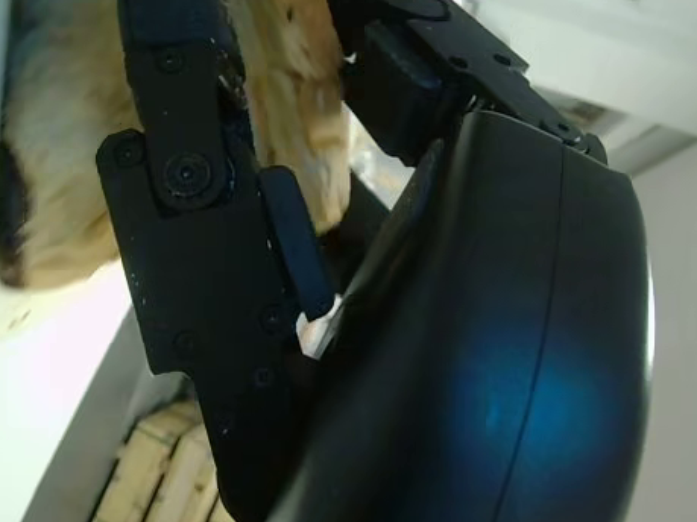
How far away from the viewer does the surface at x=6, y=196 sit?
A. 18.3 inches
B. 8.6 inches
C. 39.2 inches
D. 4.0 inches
D. 4.0 inches
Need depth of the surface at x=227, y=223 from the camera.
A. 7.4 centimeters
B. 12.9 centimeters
A. 7.4 centimeters
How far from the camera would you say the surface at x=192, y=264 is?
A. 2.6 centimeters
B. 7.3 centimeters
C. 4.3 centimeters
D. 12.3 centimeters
B. 7.3 centimeters
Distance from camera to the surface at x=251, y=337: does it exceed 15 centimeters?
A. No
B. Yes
A. No
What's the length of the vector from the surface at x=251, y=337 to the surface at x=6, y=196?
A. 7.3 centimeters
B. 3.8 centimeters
A. 7.3 centimeters
